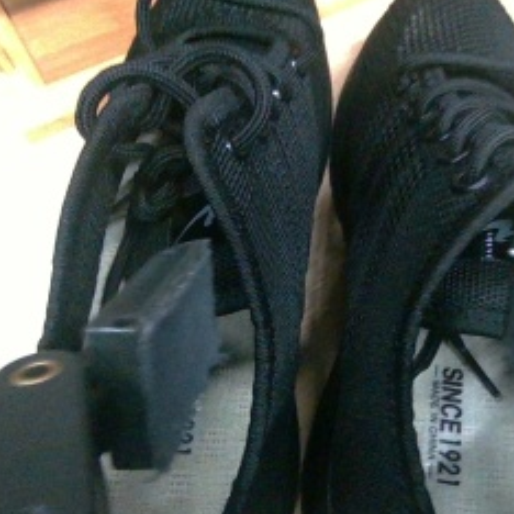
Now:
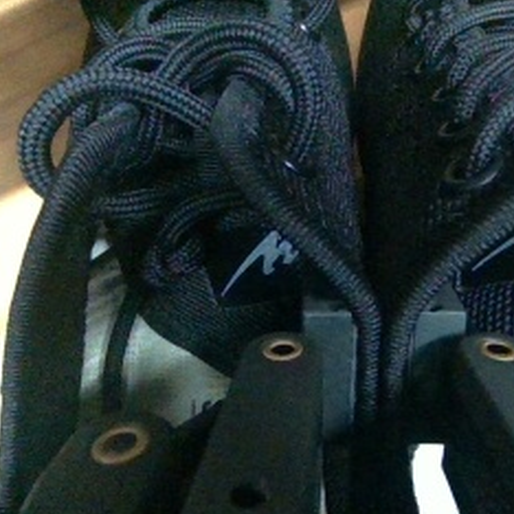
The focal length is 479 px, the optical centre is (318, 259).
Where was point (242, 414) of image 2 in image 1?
on the gripper
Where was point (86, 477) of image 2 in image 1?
on the gripper
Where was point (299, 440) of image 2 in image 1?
on the gripper
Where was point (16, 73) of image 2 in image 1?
out of view
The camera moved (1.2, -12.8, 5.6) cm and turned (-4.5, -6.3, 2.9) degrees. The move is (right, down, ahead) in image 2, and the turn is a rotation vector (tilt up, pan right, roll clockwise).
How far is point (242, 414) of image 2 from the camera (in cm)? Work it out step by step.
In image 1: it moves with the camera, so can't triangulate
Depth by eye ≈ 6.1 cm
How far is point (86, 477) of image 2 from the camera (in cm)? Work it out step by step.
In image 1: it moves with the camera, so can't triangulate
Depth by eye ≈ 5.3 cm
